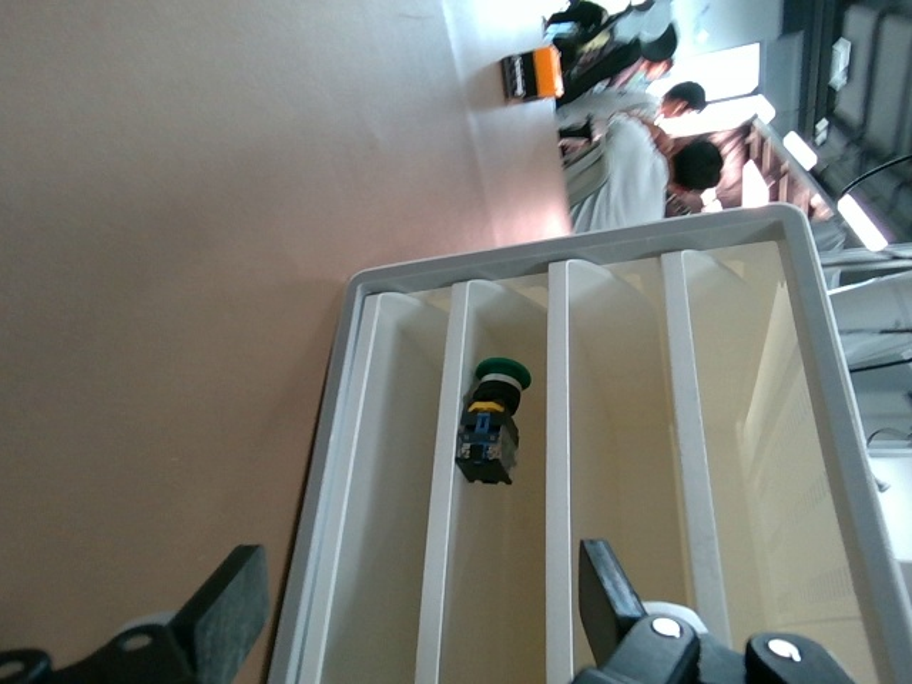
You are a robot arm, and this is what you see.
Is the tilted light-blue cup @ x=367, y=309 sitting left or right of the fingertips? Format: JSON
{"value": null}
Point to a green-capped push button. Format: JSON
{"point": [492, 419]}
